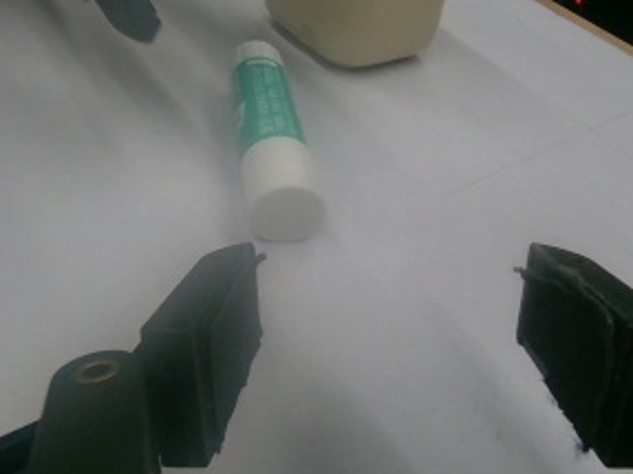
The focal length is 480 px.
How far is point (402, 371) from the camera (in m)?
0.141
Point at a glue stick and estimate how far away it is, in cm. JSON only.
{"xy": [276, 168], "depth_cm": 15.1}
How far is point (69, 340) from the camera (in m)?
0.124
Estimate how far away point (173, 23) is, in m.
0.248
